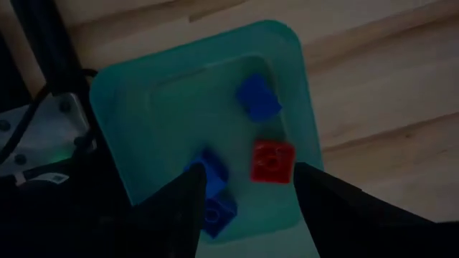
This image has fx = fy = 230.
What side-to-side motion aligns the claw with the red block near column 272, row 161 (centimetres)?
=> right 2.4
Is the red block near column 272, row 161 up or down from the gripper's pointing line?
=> down
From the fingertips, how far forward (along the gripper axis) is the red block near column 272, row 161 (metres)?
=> 0.075
